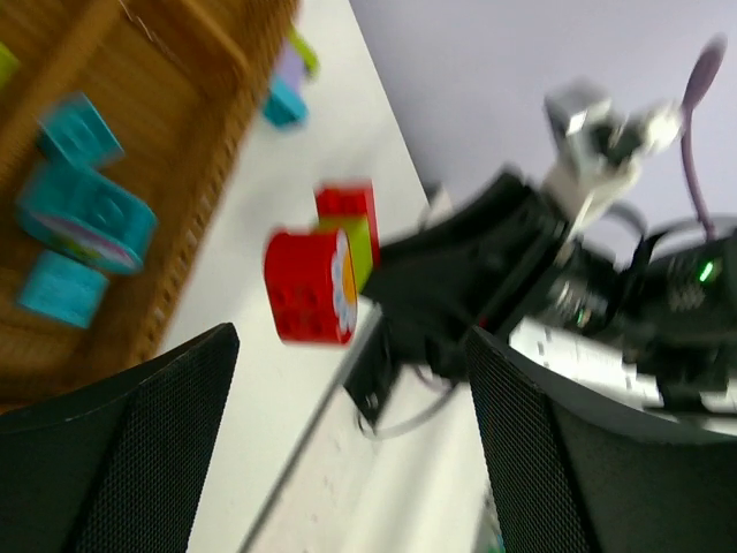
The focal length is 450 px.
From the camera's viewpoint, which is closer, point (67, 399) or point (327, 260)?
point (67, 399)

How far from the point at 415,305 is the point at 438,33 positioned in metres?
0.440

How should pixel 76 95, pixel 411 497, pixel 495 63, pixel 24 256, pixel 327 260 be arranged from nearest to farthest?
pixel 327 260 < pixel 24 256 < pixel 76 95 < pixel 495 63 < pixel 411 497

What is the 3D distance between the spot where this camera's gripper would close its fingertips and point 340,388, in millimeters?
349

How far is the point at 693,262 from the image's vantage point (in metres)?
0.231

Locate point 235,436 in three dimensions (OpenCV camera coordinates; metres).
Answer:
(-0.108, 0.129, 0.370)

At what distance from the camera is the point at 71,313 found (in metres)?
0.243

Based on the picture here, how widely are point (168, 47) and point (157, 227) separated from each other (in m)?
0.134

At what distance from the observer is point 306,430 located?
443mm

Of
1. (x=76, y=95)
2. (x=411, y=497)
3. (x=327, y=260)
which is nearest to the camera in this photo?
(x=327, y=260)

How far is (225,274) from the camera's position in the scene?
0.369 meters

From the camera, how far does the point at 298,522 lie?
42.0cm

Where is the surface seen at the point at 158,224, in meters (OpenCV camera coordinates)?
(-0.135, -0.036, 0.290)

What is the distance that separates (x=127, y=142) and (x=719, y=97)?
1.952 feet

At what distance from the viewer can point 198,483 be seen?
0.119 m

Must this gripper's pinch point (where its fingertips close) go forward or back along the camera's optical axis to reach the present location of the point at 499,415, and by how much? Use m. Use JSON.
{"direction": "back", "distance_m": 0.037}

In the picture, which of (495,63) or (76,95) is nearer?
(76,95)

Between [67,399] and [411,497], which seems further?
[411,497]

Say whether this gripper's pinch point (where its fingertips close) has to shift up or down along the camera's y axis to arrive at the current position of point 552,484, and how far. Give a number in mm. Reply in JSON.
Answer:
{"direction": "down", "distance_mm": 20}

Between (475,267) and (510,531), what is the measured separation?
17.0 centimetres

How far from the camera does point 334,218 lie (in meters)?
0.261

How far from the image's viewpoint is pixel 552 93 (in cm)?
56.7

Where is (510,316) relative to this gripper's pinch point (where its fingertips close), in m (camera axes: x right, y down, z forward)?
(0.090, 0.004, 0.113)

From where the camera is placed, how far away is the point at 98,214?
238 mm

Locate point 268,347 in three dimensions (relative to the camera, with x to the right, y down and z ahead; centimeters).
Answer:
(-8.8, 6.1, 40.6)

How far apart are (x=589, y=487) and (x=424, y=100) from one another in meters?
0.637

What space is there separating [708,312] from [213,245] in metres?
0.329
